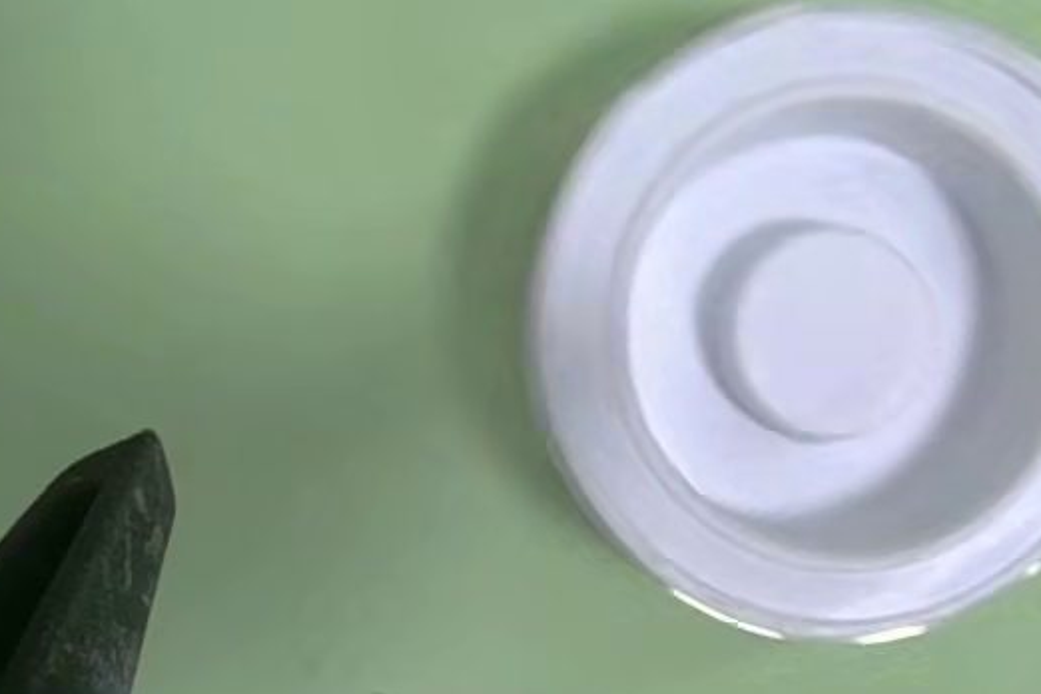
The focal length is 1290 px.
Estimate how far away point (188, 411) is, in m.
0.24
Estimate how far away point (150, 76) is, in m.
0.23
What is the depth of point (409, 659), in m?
0.24
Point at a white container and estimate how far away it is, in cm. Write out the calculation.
Position in the image: (842, 314)
Opposite edges: (825, 639), (867, 7)
Size in the image = √((867 − 825)² + (639 − 7)²) = 633 px
Physical size ≈ 10.5 cm
Depth = focal length × physical size ÷ size in the image = 1290 × 10.5 ÷ 633 = 21.4 cm
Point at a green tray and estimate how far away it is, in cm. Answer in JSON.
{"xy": [108, 84], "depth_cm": 23.4}
